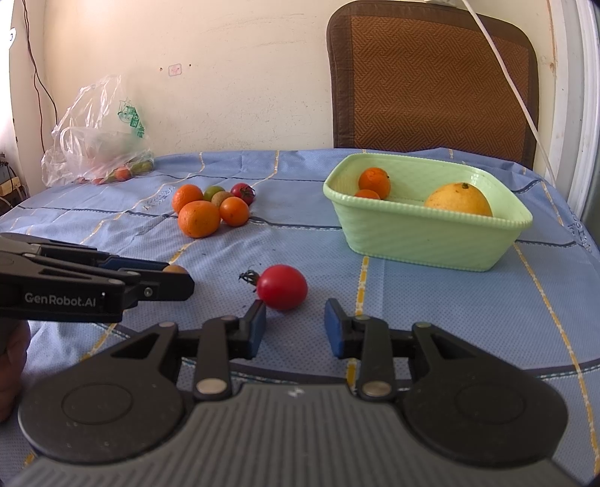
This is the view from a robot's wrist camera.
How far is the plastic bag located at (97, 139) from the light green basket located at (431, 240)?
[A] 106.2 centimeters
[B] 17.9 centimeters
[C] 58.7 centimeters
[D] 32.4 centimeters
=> C
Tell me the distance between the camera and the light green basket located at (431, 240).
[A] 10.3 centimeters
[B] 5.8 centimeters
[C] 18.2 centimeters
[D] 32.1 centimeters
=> C
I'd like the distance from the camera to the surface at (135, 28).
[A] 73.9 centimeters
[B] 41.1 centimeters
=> B
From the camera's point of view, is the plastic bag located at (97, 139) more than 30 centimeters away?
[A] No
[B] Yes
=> B
